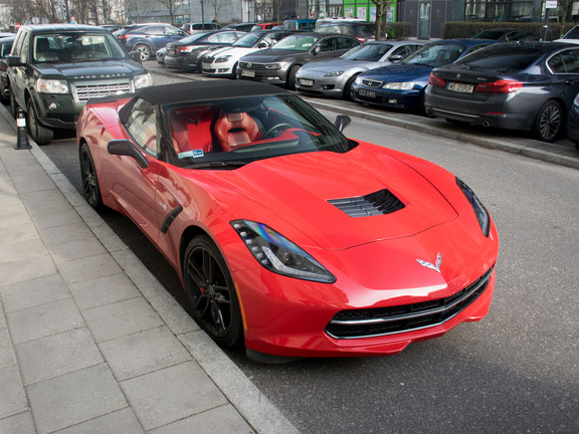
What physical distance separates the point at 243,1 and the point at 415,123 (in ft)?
201

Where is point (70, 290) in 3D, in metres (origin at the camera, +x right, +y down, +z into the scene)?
(-1.57, 0.53, 4.11)

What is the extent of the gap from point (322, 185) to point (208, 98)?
1341 mm

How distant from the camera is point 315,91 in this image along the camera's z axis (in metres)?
14.4

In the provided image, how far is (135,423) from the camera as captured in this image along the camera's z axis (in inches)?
106

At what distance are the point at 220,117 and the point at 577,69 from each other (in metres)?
7.83

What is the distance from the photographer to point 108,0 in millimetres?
58060

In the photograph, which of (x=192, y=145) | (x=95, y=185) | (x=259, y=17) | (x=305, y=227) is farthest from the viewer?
(x=259, y=17)

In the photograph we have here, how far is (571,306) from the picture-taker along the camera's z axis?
400 centimetres

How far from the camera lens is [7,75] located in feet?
40.5

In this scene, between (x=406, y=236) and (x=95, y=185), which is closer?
(x=406, y=236)

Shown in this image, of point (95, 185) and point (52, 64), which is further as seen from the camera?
point (52, 64)

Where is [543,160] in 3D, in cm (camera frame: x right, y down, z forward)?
(380, -85, 861)

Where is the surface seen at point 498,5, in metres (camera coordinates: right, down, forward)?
(13.32, -13.52, 36.70)

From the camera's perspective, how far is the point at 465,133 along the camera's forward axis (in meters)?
10.2

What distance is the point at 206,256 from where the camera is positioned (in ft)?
11.2

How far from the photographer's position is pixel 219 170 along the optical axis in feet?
12.6

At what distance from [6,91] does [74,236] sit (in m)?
10.1

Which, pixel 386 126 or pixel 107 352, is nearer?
pixel 107 352

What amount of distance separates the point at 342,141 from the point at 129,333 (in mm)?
2216

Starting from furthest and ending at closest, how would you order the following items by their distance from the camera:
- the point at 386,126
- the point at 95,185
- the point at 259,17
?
the point at 259,17
the point at 386,126
the point at 95,185

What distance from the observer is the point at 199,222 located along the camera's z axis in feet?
11.2

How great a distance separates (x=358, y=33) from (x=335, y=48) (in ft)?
9.91
